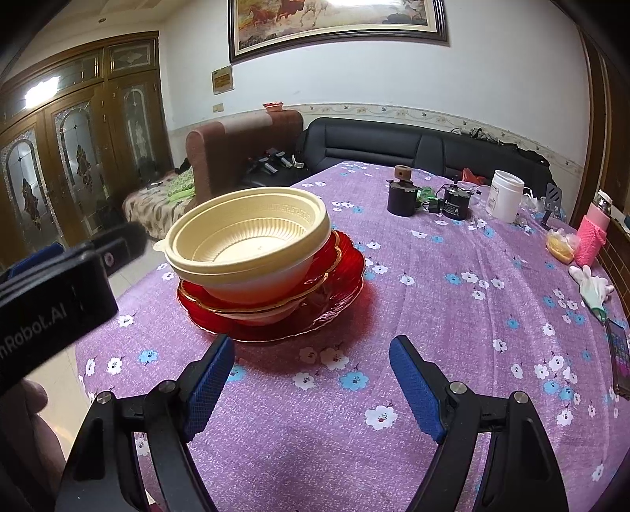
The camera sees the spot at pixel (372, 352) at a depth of twenty-two centimetres.
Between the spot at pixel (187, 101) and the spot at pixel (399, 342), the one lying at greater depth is the spot at pixel (187, 101).
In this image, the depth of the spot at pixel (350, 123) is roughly one hundred forty-three centimetres.
